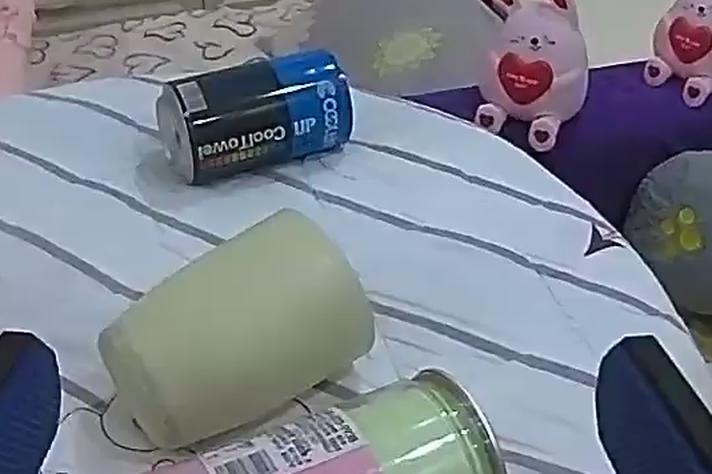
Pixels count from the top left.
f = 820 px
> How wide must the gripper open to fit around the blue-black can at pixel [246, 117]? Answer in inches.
2.5 in.
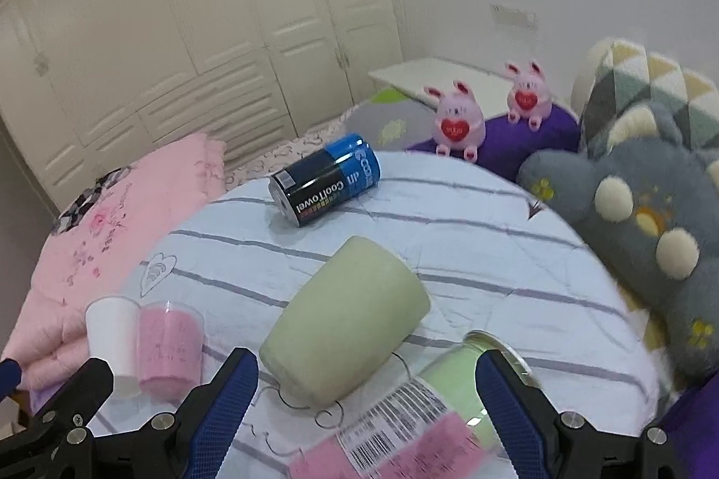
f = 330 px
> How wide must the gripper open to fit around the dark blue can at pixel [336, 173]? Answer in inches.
2.4 in.
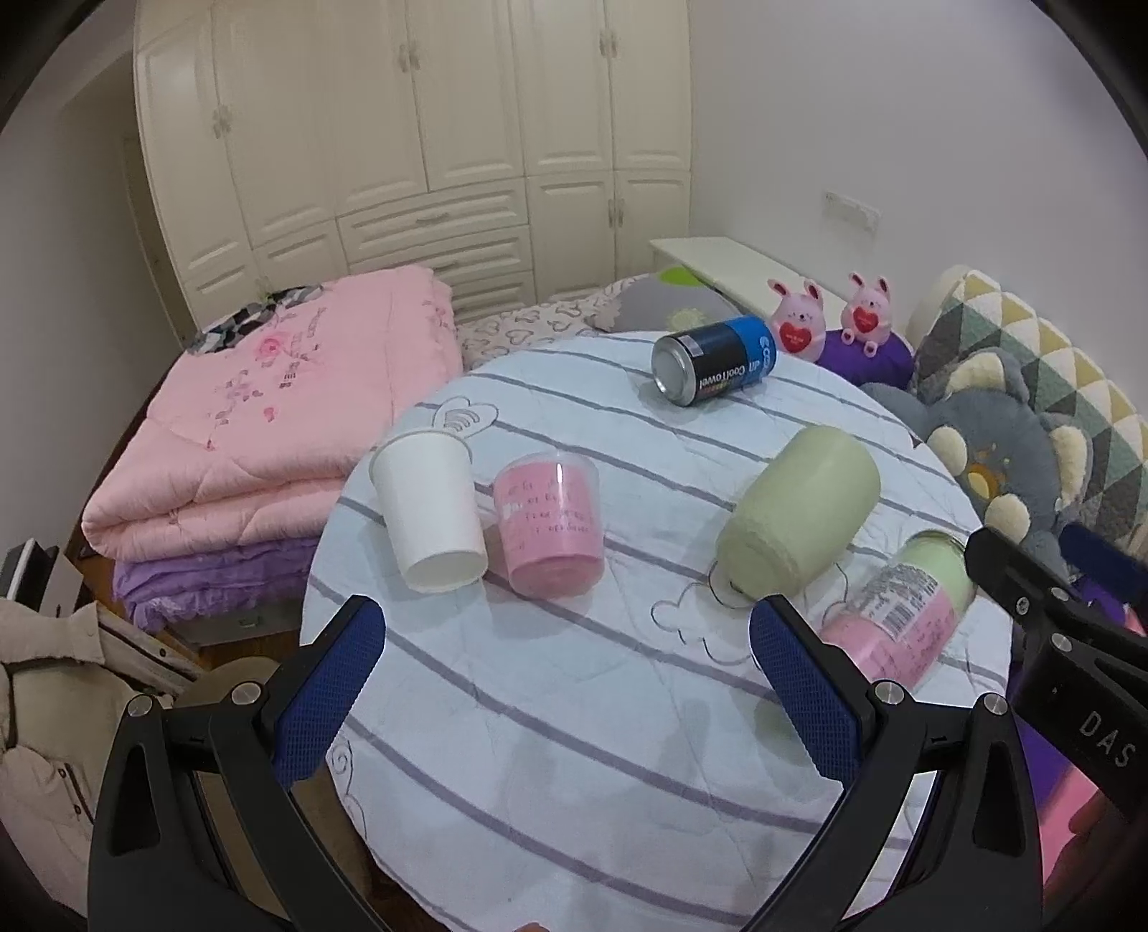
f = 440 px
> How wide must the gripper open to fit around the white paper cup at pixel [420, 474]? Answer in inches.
2.2 in.
